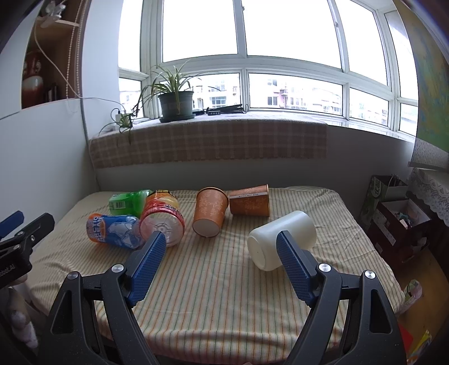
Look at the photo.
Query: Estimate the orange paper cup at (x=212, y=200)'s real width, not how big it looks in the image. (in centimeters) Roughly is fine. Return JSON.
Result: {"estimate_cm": 6}
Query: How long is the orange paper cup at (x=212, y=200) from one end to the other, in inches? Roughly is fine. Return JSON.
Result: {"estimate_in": 4}
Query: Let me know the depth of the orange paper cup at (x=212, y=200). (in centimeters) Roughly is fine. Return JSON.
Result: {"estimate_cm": 34}
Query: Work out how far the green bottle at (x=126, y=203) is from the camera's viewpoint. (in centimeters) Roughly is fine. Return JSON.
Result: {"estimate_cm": 37}
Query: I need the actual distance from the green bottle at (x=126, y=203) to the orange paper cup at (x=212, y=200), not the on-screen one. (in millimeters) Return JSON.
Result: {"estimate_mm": 210}
